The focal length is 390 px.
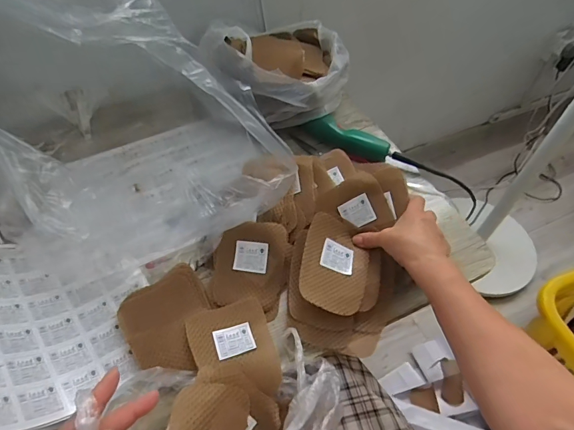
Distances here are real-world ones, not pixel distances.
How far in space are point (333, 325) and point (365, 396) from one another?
9.0cm

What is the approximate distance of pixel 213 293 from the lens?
20.39 inches

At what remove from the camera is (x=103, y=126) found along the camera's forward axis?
29.07 inches

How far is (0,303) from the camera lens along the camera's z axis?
18.15 inches

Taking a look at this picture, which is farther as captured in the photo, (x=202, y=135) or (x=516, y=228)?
(x=516, y=228)

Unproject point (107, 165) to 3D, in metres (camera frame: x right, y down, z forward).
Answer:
(-0.314, -0.087, 0.672)

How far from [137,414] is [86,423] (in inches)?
1.84

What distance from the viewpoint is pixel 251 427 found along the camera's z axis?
0.420m

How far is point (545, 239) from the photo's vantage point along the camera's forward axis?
1.371 metres

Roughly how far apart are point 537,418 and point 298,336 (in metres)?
0.240

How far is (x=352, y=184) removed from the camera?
1.817ft

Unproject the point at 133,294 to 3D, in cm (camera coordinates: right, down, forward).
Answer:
(-20.2, 10.5, 50.3)

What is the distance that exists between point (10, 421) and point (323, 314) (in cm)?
34.4

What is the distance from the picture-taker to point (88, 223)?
0.539m

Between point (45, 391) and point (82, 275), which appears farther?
point (82, 275)

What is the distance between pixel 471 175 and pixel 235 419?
1252 mm

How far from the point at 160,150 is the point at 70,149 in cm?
15.7

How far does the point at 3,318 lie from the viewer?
44.9 cm

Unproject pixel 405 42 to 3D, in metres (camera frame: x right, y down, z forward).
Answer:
(0.445, -0.648, 1.470)

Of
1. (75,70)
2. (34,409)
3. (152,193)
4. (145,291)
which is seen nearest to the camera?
(34,409)

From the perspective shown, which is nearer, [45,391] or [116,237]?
[45,391]

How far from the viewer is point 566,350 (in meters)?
0.686

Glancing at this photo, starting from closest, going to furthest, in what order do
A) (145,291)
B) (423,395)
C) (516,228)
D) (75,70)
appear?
(145,291) → (75,70) → (423,395) → (516,228)
